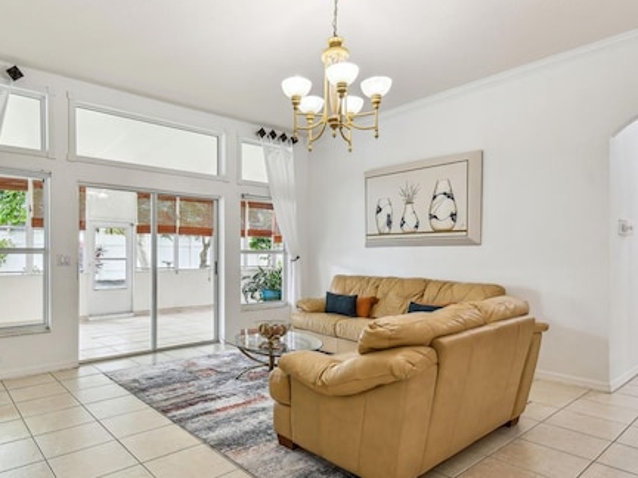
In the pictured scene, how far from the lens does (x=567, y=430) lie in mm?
3252

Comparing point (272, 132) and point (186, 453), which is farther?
point (272, 132)

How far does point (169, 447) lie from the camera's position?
2674 millimetres

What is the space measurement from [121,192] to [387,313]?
357 cm

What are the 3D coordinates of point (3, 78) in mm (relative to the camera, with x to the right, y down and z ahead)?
(-3067, -1560, 3935)

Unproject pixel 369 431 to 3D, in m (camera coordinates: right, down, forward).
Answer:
(0.24, 0.96, 2.19)

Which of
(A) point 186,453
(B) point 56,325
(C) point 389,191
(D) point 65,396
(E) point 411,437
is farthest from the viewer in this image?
(C) point 389,191

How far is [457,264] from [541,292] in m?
0.89

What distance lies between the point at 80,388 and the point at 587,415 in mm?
4182

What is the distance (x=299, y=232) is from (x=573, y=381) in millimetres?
3878

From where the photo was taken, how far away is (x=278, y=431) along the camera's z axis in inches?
107

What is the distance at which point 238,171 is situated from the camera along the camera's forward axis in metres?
5.92

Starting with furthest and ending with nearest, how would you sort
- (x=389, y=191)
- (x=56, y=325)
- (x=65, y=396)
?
1. (x=389, y=191)
2. (x=56, y=325)
3. (x=65, y=396)

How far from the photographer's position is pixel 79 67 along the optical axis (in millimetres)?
4125

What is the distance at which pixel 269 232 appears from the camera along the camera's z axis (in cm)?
647

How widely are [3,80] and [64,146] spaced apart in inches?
31.0

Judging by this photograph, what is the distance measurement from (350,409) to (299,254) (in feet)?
14.6

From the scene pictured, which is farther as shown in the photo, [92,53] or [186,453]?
[92,53]

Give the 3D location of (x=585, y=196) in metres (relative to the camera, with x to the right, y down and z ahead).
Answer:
(2.37, -0.37, 4.26)

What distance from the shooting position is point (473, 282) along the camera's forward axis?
4.94 m

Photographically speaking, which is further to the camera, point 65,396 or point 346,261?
point 346,261

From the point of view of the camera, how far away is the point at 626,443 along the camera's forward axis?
307cm

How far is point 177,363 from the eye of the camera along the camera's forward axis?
181 inches
